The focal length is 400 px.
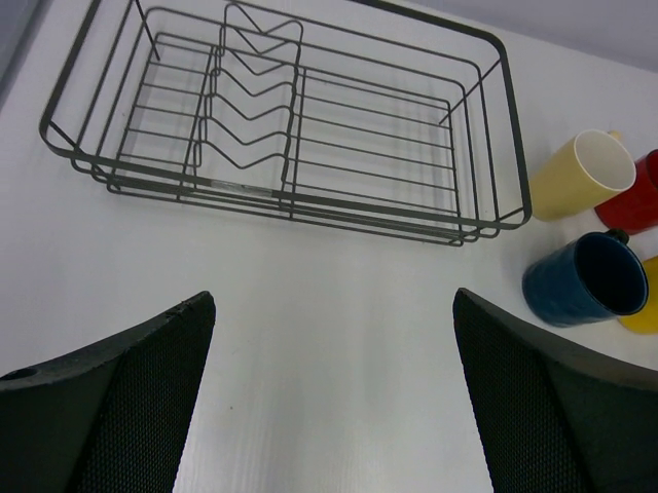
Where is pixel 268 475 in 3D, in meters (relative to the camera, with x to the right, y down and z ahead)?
(-0.055, 0.189, 0.333)

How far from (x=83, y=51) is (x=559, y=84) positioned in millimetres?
667

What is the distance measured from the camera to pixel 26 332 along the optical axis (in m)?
0.328

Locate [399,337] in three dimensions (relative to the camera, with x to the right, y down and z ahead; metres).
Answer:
(0.065, 0.090, 0.407)

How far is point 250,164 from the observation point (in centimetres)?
43.1

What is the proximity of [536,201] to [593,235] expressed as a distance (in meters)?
0.096

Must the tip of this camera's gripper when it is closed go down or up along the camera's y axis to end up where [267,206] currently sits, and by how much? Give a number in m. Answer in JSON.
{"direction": "up", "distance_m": 0.059}

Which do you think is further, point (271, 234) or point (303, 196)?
point (271, 234)

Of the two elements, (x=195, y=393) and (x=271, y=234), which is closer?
(x=195, y=393)

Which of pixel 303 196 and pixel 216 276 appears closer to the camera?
pixel 303 196

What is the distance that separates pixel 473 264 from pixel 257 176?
0.263m

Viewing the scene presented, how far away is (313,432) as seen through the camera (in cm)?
35.4

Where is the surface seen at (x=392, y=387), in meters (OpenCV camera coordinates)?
(0.055, 0.134, 0.386)

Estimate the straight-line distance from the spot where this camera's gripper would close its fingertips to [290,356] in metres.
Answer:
0.242

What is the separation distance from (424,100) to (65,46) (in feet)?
1.411

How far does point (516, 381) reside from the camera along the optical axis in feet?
0.307

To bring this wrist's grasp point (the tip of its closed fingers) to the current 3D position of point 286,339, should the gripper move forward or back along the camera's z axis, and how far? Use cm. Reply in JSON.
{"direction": "forward", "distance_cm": 22.9}

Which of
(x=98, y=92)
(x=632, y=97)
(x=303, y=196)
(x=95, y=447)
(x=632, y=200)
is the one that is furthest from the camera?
(x=632, y=97)

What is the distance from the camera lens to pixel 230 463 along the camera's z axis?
329 mm

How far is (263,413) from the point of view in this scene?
1.147 ft

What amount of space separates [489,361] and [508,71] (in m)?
0.424

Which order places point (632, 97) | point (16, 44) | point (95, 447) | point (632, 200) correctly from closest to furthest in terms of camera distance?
point (95, 447)
point (16, 44)
point (632, 200)
point (632, 97)

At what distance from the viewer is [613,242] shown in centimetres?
42.2

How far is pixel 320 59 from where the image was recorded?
0.522 meters

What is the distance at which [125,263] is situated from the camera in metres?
0.367

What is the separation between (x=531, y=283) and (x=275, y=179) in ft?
1.021

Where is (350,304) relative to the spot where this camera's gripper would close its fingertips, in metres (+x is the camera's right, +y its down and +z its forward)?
(0.017, 0.038, 0.258)
